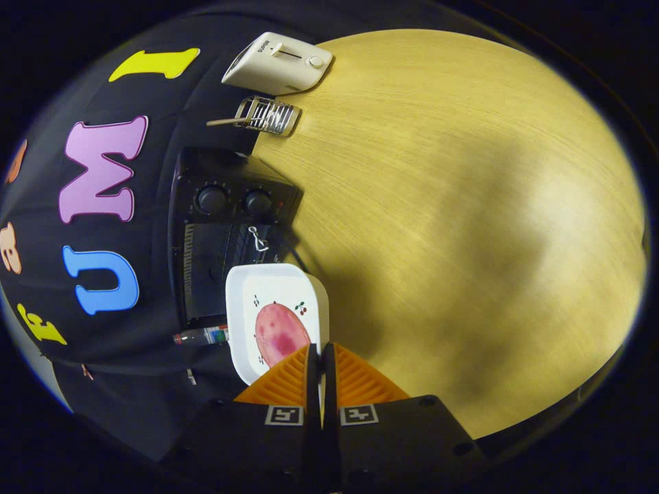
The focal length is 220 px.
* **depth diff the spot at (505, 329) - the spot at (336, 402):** 2.5 inches
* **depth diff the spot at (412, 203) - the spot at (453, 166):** 1.4 inches
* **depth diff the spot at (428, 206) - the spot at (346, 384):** 4.4 inches
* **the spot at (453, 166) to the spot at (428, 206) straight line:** 2.1 inches
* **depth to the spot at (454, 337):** 6.8 inches
